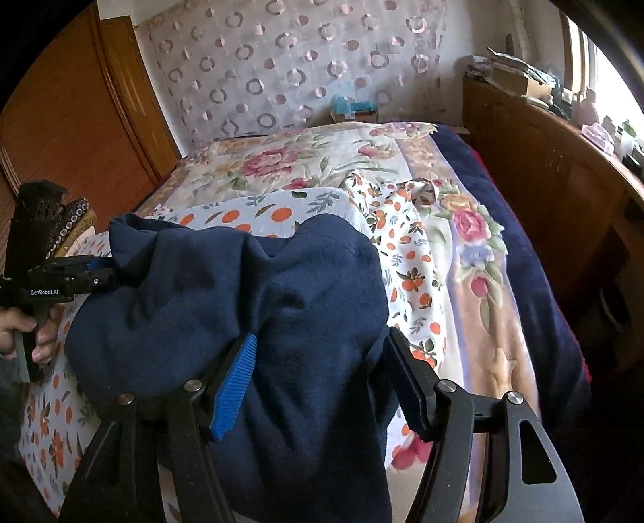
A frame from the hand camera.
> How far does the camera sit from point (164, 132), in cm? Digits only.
162.9
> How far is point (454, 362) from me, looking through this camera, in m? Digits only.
0.367
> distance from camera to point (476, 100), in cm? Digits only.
117.4
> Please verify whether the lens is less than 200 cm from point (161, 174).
Yes
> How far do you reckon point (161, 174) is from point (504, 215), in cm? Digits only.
159.3
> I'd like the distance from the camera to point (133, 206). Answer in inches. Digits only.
37.7
